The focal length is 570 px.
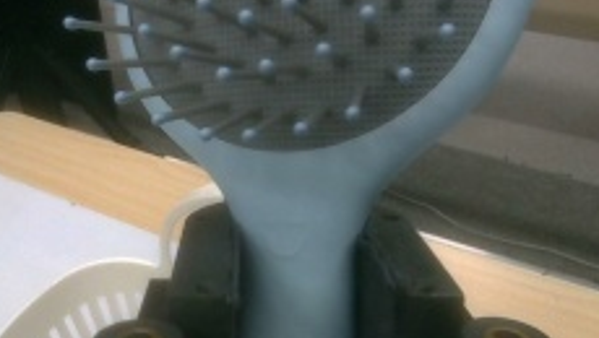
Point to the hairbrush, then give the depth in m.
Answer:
[303, 276], 0.089 m

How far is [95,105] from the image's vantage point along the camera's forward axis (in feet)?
5.181

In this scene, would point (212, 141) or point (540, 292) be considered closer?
point (212, 141)

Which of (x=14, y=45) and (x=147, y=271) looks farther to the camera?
(x=14, y=45)

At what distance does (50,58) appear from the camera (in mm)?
1463

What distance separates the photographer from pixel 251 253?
9.1cm

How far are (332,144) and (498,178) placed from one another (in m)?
1.540

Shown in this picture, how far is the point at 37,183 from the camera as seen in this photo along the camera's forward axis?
45.8 cm

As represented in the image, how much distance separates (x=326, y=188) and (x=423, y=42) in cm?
2.5

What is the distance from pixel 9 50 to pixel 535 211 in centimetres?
135.0

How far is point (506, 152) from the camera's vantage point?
1.599m

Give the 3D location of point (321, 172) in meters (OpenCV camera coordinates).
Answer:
(0.003, 0.001, 0.088)

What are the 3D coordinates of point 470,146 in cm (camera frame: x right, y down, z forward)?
(46.3, -5.8, 162.0)

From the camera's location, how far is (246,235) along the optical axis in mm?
91

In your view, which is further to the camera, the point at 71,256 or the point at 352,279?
the point at 71,256

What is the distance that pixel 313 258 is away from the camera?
8.9 centimetres

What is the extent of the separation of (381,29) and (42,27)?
5.056ft

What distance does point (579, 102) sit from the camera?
1.800 metres
